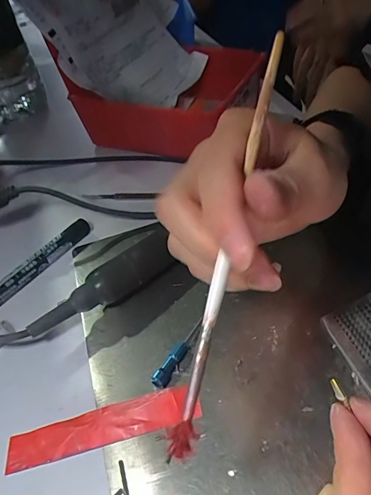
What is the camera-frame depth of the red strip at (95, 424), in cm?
22.7
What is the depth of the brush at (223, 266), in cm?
16.5
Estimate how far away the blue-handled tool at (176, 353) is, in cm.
25.5
